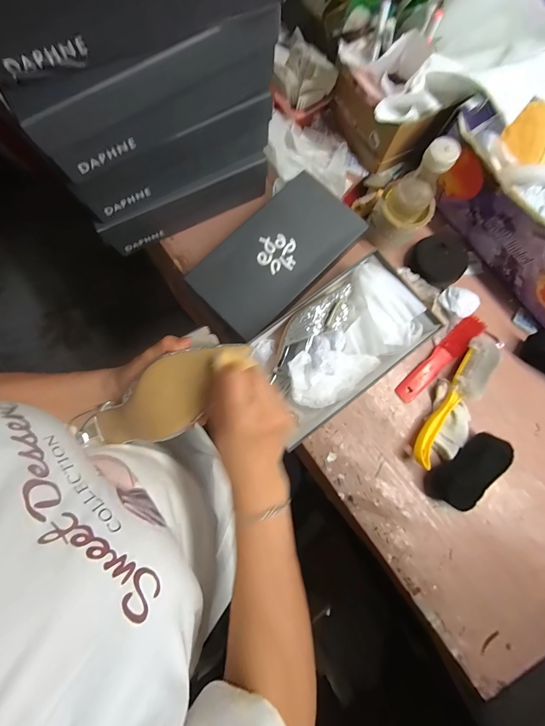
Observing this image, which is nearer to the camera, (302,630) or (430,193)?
(302,630)

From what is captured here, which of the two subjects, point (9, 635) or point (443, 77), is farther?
point (443, 77)

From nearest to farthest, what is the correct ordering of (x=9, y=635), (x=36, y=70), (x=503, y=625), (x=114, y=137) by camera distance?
(x=9, y=635), (x=36, y=70), (x=114, y=137), (x=503, y=625)

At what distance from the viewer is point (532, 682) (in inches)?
18.85

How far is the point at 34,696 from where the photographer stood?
6.16 inches

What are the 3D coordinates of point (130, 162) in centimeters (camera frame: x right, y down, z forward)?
(-18.9, -27.0, 37.3)

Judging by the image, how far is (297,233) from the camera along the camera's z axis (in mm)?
508

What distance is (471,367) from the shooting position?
50.0 cm

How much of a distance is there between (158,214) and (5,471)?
1.365ft

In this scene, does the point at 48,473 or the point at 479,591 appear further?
the point at 479,591

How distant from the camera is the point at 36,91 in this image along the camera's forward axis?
262 mm

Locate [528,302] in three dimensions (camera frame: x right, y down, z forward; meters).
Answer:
(0.439, -0.113, 0.532)

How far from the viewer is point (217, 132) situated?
0.396 m

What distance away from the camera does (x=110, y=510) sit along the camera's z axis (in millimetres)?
239

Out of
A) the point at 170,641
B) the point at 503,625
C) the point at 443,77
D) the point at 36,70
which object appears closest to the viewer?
the point at 170,641

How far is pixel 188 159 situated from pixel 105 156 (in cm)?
12.2

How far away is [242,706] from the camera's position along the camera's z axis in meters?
0.247

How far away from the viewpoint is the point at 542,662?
49.4 centimetres

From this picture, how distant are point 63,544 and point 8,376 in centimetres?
23.6

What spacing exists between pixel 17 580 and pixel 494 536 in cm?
60.4

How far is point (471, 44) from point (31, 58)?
668 mm

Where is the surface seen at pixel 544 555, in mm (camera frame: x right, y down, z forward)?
(415, 284, 518)
